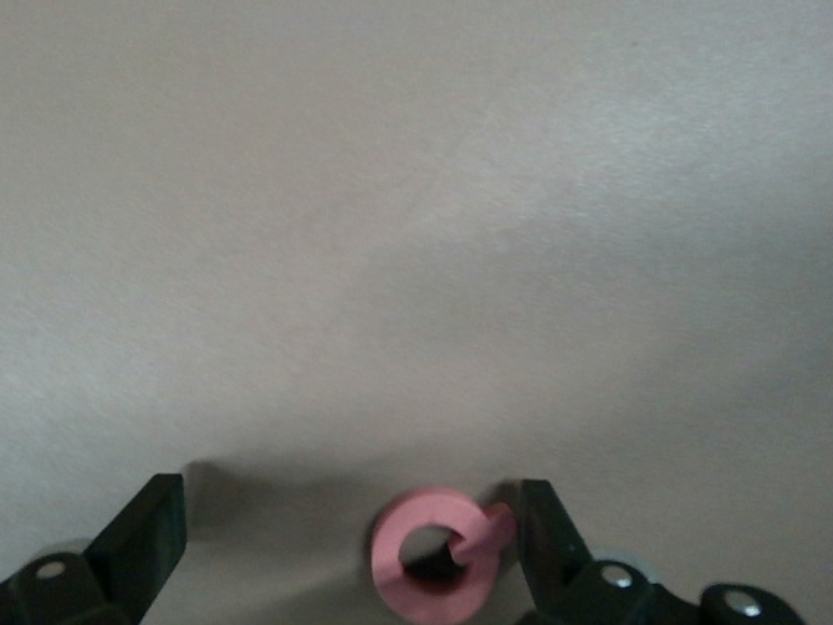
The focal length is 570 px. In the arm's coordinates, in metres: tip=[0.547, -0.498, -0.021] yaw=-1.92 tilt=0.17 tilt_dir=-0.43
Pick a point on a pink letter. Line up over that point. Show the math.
Pink letter: at (431, 574)
Where the gripper would land: (352, 507)
Offset right in the image ≈ 0.021 m
Offset up in the image ≈ -0.013 m
Image right, in the arm's axes = (cos(yaw), sin(yaw)) = (cos(-1.92), sin(-1.92)) = (-0.342, -0.940)
Image up, in the arm's axes = (-sin(yaw), cos(yaw)) = (0.940, -0.342)
Move = offset right × image right + offset up × image up = 0.021 × (-0.342, -0.940) + (-0.013) × (0.940, -0.342) = (-0.019, -0.015) m
Target = tip + move = (0.547, -0.498) + (-0.019, -0.015) = (0.528, -0.513) m
Distance to move = √((-0.019)² + (-0.015)²) = 0.024 m
Lined up before the move (within 0.02 m)? 0.024 ≥ 0.02, so no
